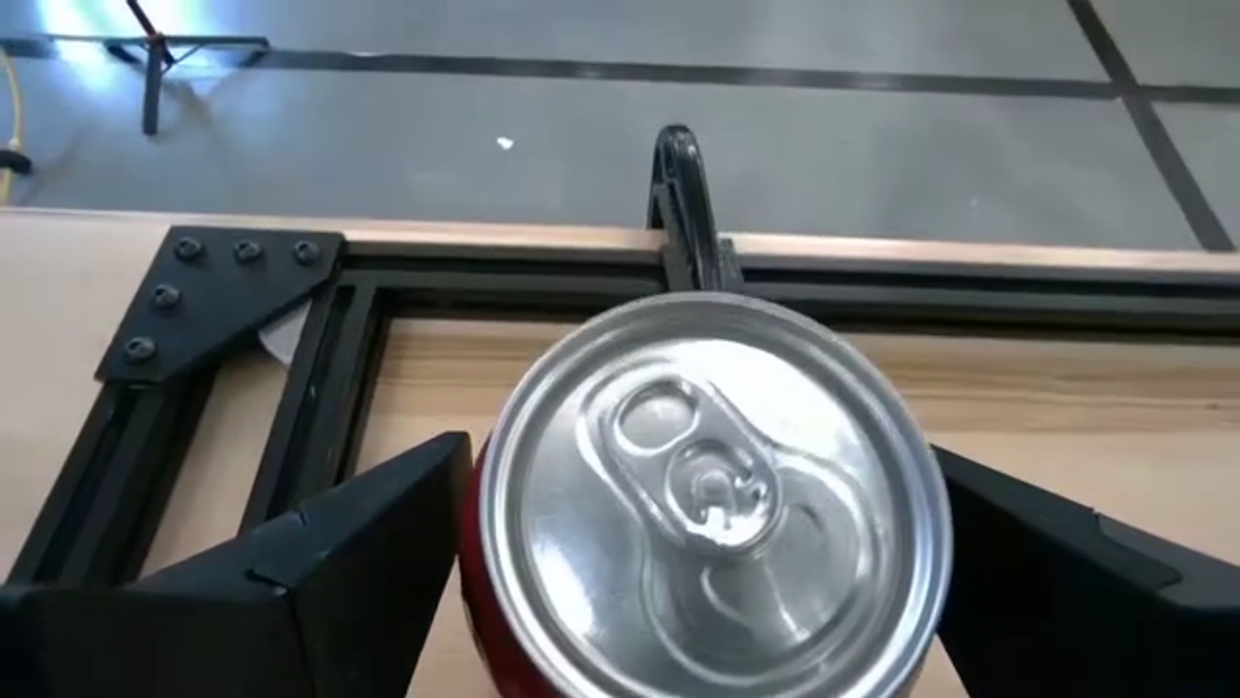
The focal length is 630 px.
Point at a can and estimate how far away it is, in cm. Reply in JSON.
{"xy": [708, 532], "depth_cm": 7.5}
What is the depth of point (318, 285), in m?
0.215
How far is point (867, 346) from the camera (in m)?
0.229
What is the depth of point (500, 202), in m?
1.438
